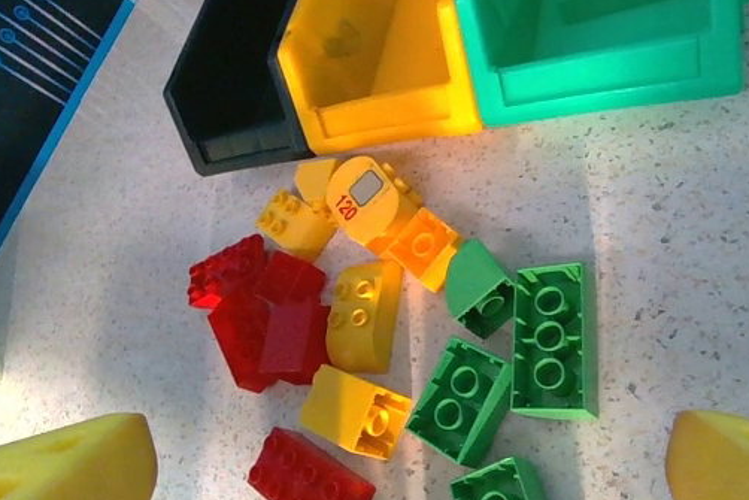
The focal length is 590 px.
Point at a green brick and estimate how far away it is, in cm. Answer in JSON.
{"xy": [460, 412], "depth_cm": 25.5}
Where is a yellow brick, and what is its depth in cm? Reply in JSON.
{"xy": [346, 409], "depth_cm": 27.5}
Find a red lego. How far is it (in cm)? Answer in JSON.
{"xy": [320, 494], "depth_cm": 27.3}
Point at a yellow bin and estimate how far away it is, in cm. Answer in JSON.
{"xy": [370, 55], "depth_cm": 41.5}
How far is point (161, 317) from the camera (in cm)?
44.1
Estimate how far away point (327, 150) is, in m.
0.37
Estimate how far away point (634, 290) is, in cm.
25.9
